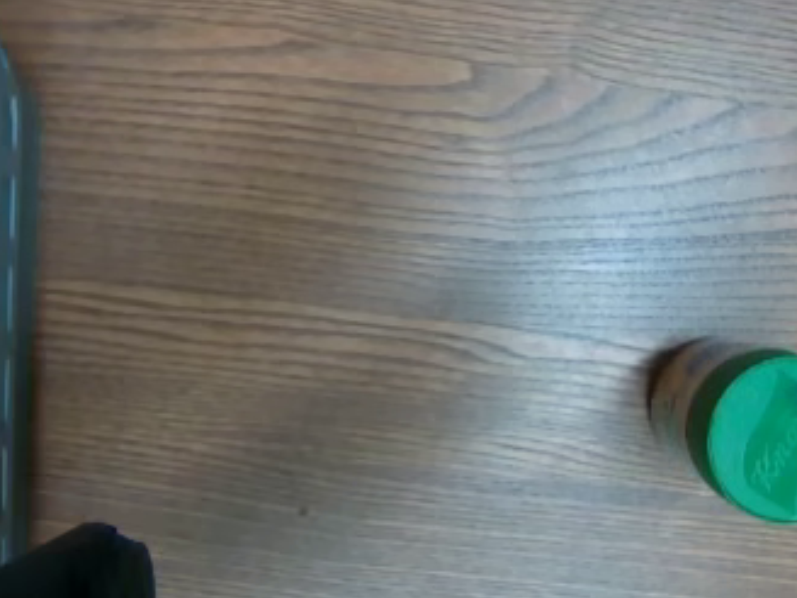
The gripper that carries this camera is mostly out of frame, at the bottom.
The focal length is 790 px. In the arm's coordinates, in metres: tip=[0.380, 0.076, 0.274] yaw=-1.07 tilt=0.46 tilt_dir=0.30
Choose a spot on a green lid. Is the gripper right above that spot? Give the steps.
Green lid: pixel (790, 424)
Spot straight below the gripper: (456, 364)
Gap right in the picture ≈ 0.127 m
Gap up in the picture ≈ -0.015 m
Picture right, in the arm's axes = (cos(yaw), sin(yaw)) = (cos(-1.07), sin(-1.07)) = (0.480, -0.877)
Picture up, in the arm's axes = (-sin(yaw), cos(yaw)) = (0.877, 0.480)
Move = gap right × picture right + gap up × picture up = 0.127 × (0.480, -0.877) + (-0.015) × (0.877, 0.480) = (0.048, -0.119) m
Goal = tip + move = (0.380, 0.076) + (0.048, -0.119) = (0.428, -0.043) m
Distance to move = √(0.048² + (-0.119)²) = 0.128 m
Lined up (within 0.02 m)? 0.128 ≥ 0.02, so no
